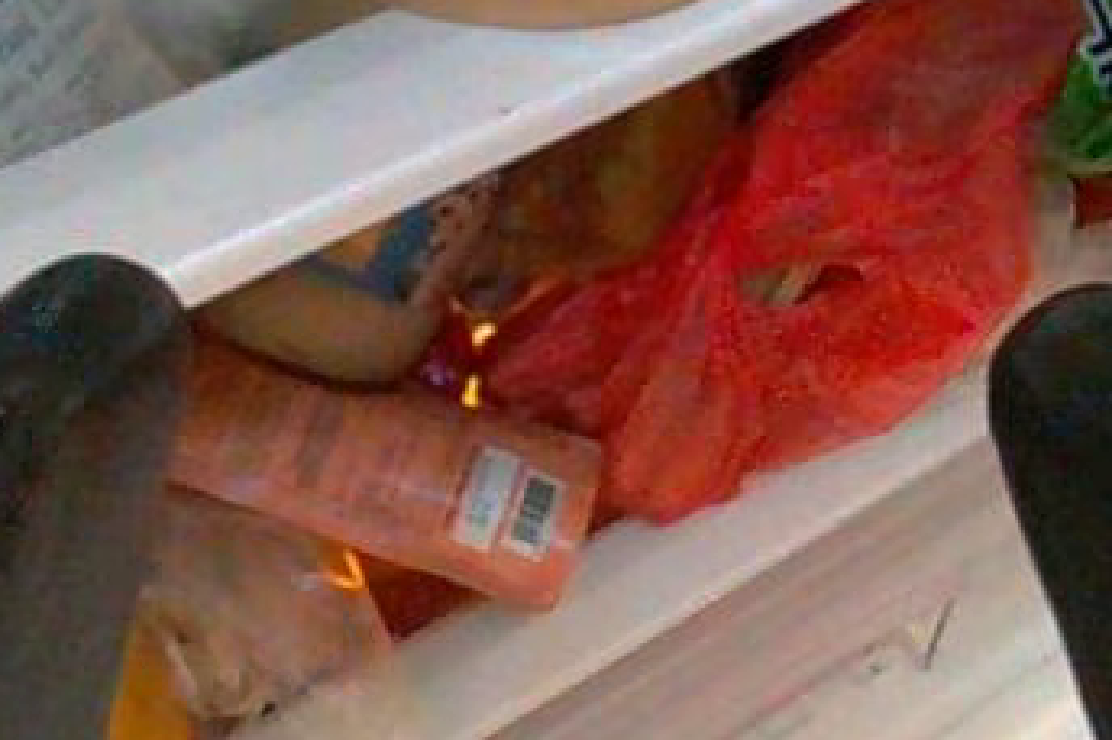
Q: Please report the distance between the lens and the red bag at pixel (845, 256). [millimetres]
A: Close to 356 millimetres.
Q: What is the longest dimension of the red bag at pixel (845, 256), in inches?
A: 7.1 inches or so.
